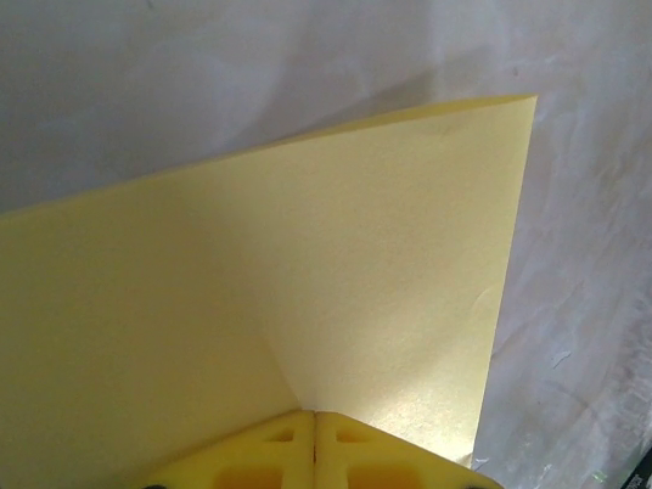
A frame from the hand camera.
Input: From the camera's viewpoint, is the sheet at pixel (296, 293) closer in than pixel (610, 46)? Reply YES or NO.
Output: YES
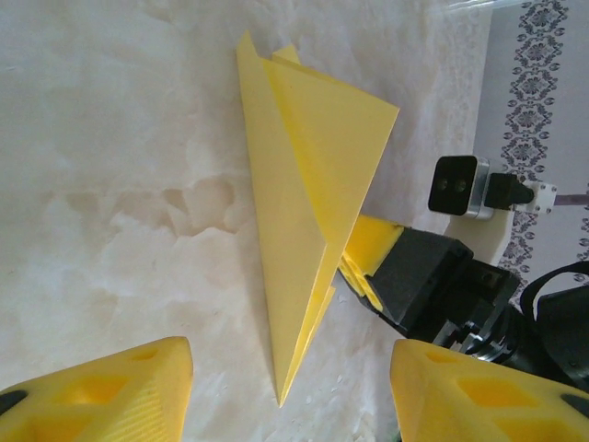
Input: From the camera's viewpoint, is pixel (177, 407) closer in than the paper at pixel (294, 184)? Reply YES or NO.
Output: YES
